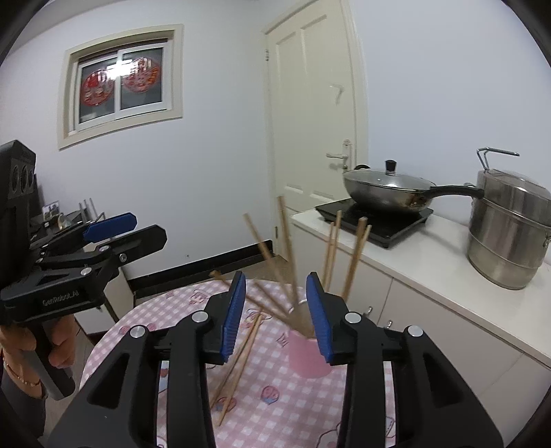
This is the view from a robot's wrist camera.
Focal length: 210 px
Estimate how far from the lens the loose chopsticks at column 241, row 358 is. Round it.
Estimated at 30 cm.
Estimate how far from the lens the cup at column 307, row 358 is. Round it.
Estimated at 24 cm.
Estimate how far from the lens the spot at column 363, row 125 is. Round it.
Estimated at 87 cm.
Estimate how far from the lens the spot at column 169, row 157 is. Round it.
Estimated at 138 cm.
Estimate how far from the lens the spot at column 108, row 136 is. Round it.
Estimated at 109 cm.
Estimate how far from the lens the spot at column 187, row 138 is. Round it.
Estimated at 140 cm.
